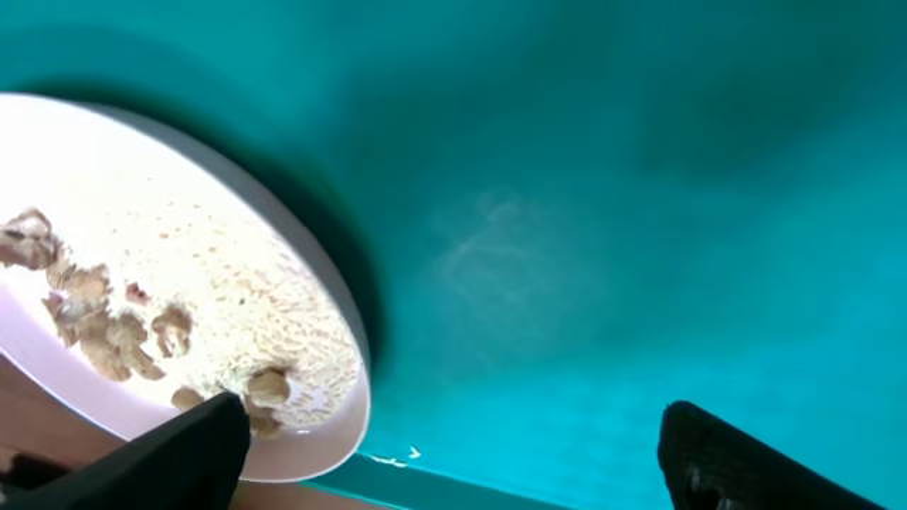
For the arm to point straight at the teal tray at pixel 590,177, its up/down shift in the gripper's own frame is 36 mm up.
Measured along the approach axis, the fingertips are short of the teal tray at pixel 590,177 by 51 mm.
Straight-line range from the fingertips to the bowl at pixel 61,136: 156 mm.
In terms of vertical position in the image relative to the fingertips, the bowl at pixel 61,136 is further up.
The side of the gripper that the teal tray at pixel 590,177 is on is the right.
